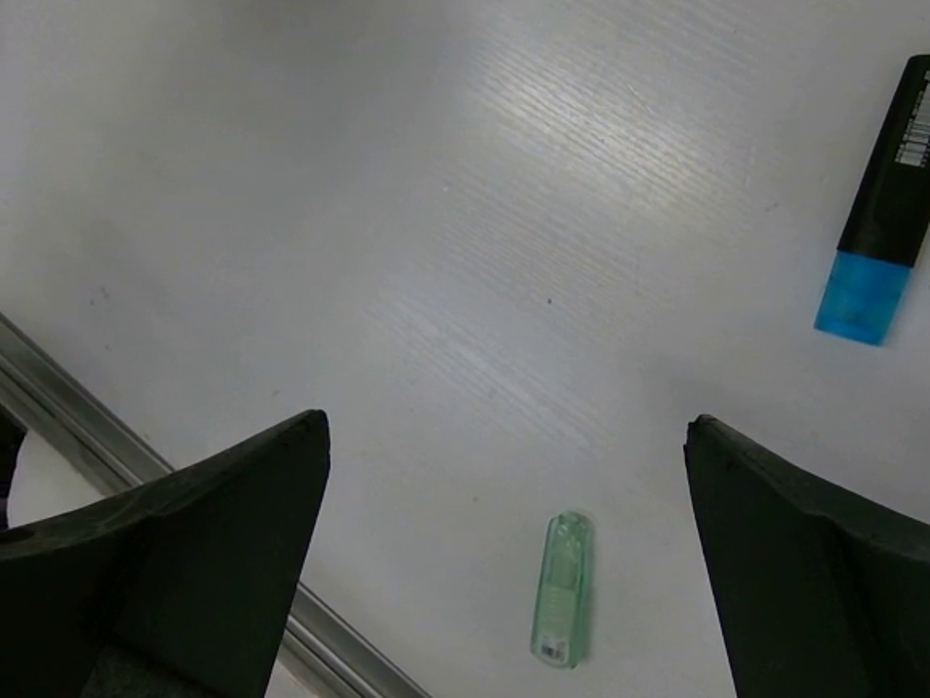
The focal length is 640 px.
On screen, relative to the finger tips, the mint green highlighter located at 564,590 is lower.
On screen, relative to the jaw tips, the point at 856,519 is lower.
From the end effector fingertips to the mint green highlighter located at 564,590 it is 8.0 in.
